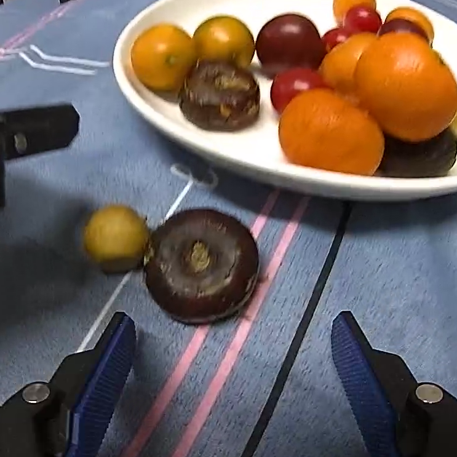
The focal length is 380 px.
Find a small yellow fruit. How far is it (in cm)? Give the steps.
Pixel: (117, 234)
Opposite edges: (105, 271), (125, 206)
Apparent size = sqrt((125 - 105)**2 + (271 - 206)**2) = 68 px
Real size ~ 2.6 cm
Distance from the camera = focal length * real size / apparent size = 380 * 2.6 / 68 = 14.5 cm
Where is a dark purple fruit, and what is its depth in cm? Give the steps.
Pixel: (203, 257)
Opposite edges: (144, 266), (259, 266)
Apparent size = 259 - 144 = 115 px
Real size ~ 4.0 cm
Distance from the camera = focal length * real size / apparent size = 380 * 4.0 / 115 = 13.2 cm
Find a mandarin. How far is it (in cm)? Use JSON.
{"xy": [405, 85], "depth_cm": 12.2}
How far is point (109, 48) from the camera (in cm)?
27.5
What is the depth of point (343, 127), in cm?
13.4
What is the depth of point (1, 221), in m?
0.17
